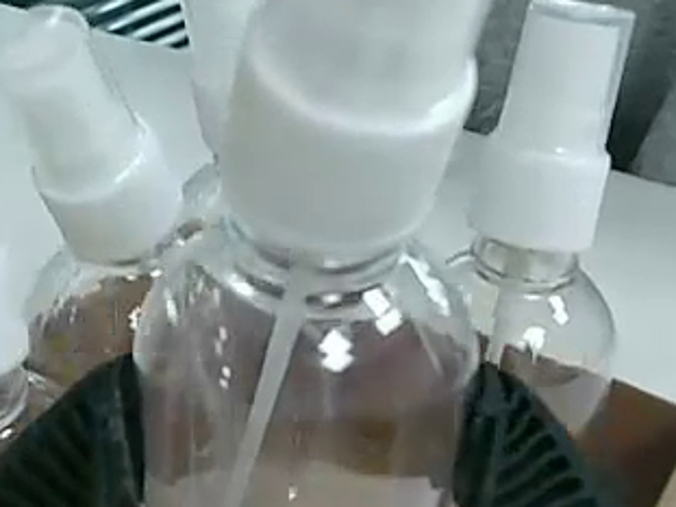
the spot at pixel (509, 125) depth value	16 cm.
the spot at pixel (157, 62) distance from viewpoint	54 cm.
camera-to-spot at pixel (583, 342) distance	18 cm.
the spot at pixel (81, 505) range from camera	11 cm.
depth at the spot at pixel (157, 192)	17 cm.
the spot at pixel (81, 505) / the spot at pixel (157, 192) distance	7 cm.
